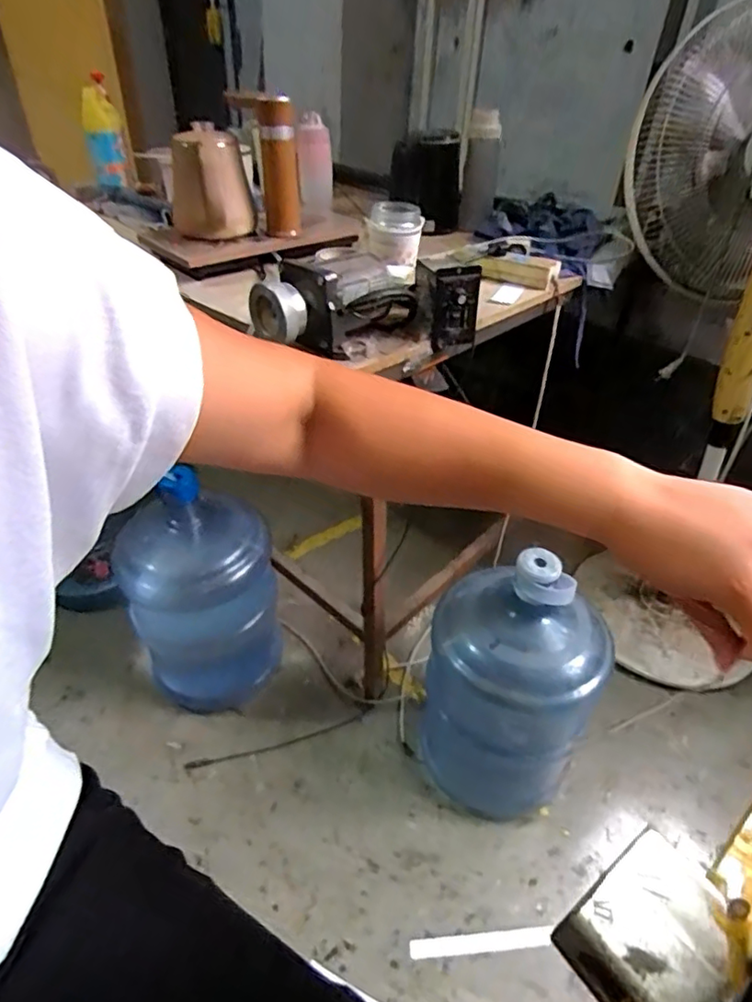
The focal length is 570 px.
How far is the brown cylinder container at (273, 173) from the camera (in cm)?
94.9
